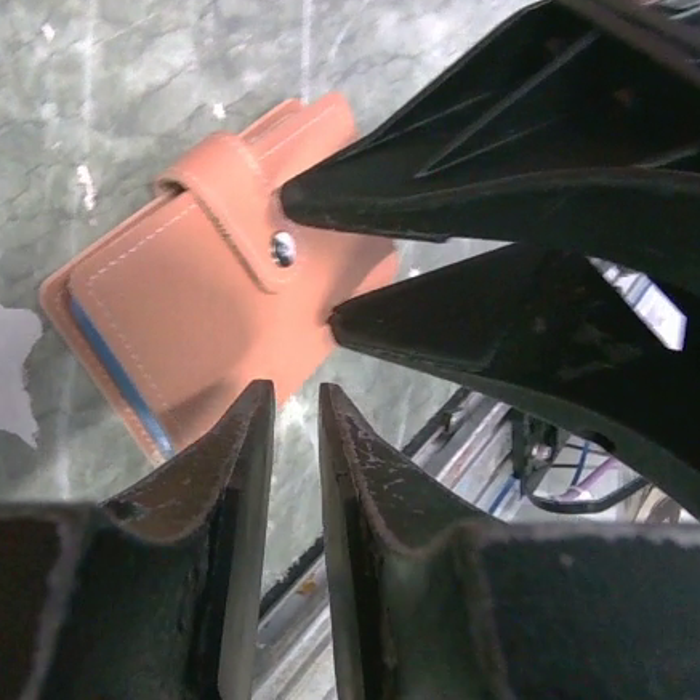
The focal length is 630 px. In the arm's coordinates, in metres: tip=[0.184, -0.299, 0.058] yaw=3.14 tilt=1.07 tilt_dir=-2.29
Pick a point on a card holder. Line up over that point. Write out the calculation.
Card holder: at (209, 295)
Where the gripper would land: (227, 380)
Error right in the image ≈ -0.006 m
Error up in the image ≈ 0.023 m
Image right, in the arm's axes = (cos(yaw), sin(yaw)) = (cos(3.14), sin(3.14)) = (-1.000, 0.002)
Image up, in the arm's axes = (-sin(yaw), cos(yaw)) = (-0.002, -1.000)
Move = error right · image right + error up · image up = -0.006 · (-1.000, 0.002) + 0.023 · (-0.002, -1.000) = (0.006, -0.023) m
New position = tip + move = (0.184, -0.299) + (0.006, -0.023) = (0.190, -0.322) m
Length of the move = √(0.006² + (-0.023)²) = 0.024 m
Lined up to begin with (within 0.02 m)? 0.024 ≥ 0.02, so no
